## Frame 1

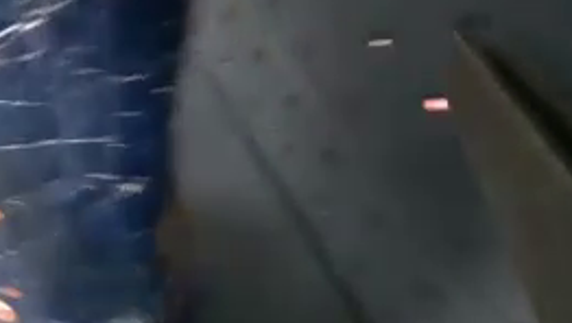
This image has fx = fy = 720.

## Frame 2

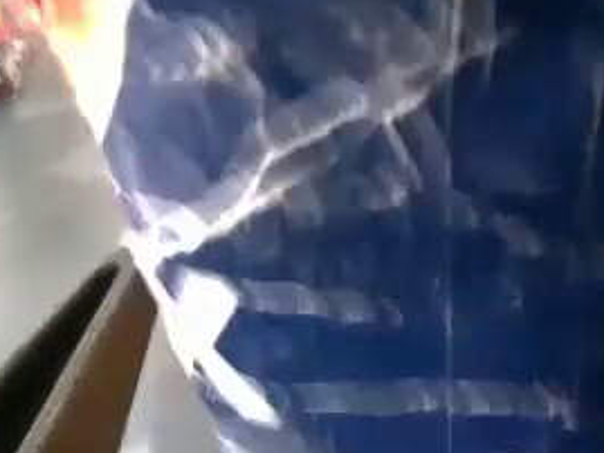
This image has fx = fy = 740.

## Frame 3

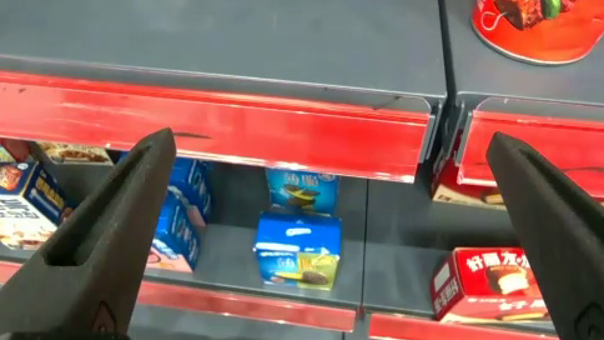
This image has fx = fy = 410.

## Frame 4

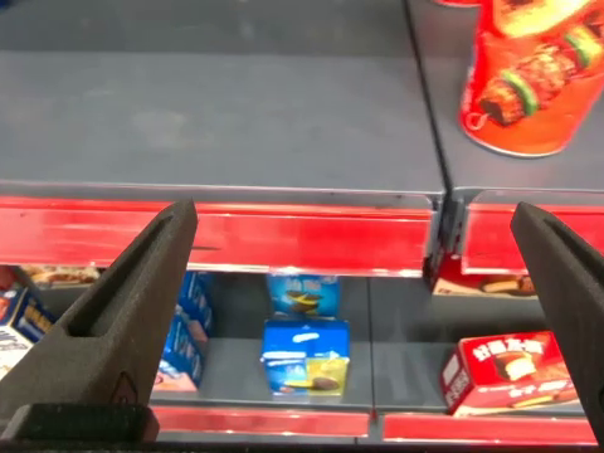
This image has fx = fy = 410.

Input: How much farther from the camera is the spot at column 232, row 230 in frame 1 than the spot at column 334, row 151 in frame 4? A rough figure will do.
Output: 0.05 m
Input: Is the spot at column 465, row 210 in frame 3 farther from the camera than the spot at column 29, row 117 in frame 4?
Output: yes
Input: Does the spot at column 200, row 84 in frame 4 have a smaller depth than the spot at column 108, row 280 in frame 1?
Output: no
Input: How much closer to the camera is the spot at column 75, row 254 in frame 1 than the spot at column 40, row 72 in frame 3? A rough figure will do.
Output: 0.07 m
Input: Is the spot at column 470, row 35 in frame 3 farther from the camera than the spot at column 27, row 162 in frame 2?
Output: no
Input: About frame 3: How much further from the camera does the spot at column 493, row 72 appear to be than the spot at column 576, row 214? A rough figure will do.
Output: 0.11 m
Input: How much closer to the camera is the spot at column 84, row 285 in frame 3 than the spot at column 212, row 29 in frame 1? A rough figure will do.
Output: 0.25 m
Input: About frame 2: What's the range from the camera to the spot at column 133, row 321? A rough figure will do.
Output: 0.11 m
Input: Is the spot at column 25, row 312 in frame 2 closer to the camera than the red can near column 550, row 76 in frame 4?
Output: no
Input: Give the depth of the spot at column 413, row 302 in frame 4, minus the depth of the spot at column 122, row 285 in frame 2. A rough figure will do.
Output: 0.47 m
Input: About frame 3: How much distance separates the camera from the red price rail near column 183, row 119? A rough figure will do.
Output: 0.21 m
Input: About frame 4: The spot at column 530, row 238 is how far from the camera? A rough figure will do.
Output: 0.11 m
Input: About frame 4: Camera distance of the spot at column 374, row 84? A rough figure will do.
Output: 0.27 m
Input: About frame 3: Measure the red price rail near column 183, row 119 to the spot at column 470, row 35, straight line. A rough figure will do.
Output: 0.16 m
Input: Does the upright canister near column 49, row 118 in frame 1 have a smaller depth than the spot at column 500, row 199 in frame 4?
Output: yes
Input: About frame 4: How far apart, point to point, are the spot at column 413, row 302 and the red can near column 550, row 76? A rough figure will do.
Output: 0.44 m
